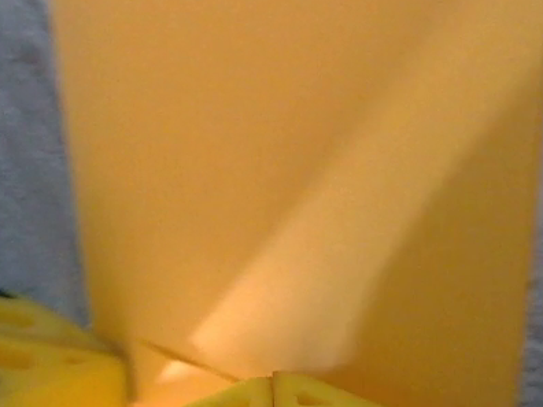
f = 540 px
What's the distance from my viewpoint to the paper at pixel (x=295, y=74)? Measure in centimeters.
8.5
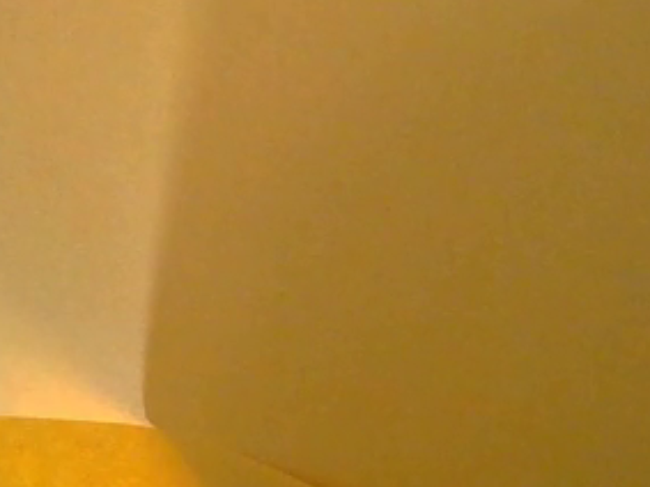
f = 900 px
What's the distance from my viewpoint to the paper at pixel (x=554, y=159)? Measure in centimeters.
6.4
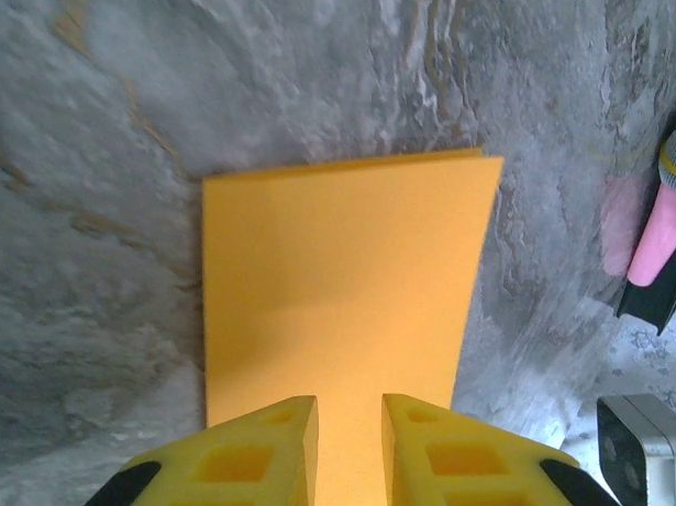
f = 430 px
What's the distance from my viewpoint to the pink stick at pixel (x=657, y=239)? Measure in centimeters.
35.2
